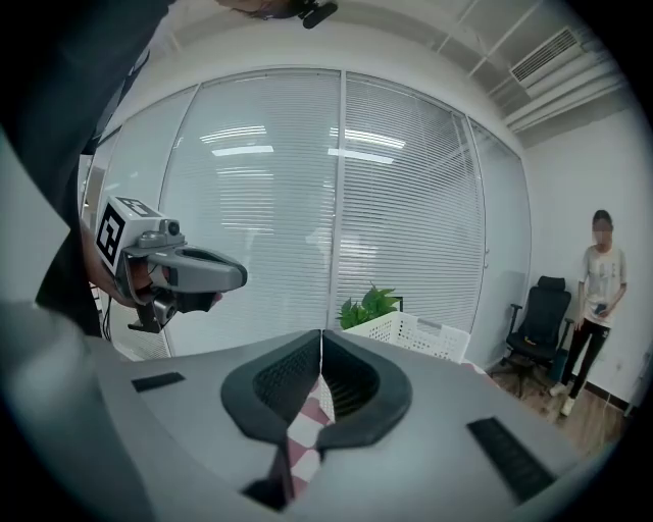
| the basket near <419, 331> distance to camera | 42 cm |
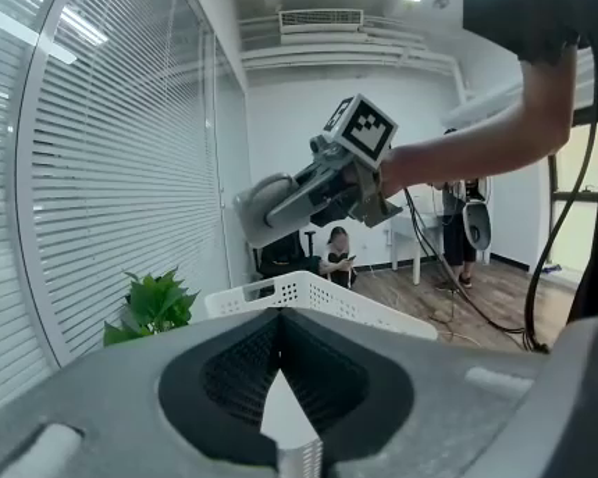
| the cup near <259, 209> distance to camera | 26 cm |
